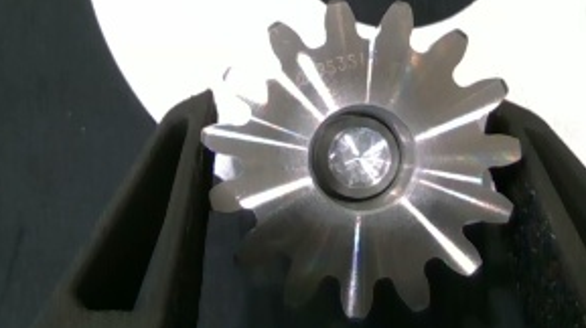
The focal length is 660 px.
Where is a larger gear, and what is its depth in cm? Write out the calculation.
Position in the image: (361, 156)
Edges: (286, 285), (444, 37)
Size in pixels = sqrt((444 - 286)**2 + (285 - 37)**2) = 294 px
Actual size ~ 4.5 cm
Distance from the camera = focal length * actual size / size in pixels = 660 * 4.5 / 294 = 10.1 cm
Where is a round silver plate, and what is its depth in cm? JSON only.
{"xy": [576, 25], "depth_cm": 14.4}
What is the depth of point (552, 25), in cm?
14.4
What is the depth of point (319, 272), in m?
0.097
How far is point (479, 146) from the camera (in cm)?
10.0
